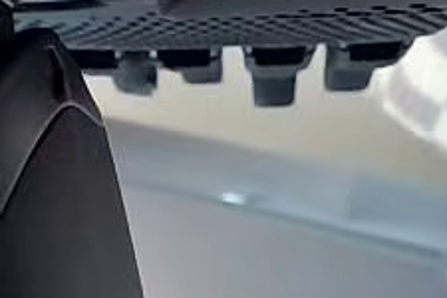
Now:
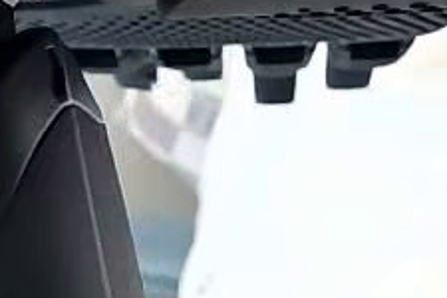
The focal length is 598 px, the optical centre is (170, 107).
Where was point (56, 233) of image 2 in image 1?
on the gripper
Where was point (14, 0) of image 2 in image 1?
on the gripper
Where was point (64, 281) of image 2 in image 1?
on the gripper
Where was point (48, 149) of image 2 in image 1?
on the gripper
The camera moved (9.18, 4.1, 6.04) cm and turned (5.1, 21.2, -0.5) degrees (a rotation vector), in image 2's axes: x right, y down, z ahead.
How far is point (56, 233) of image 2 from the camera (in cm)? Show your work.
Same point in image 1: it moves with the camera, so can't triangulate
Estimated depth: about 6.4 cm
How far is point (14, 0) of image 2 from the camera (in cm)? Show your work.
Same point in image 1: it moves with the camera, so can't triangulate
Estimated depth: about 7.3 cm
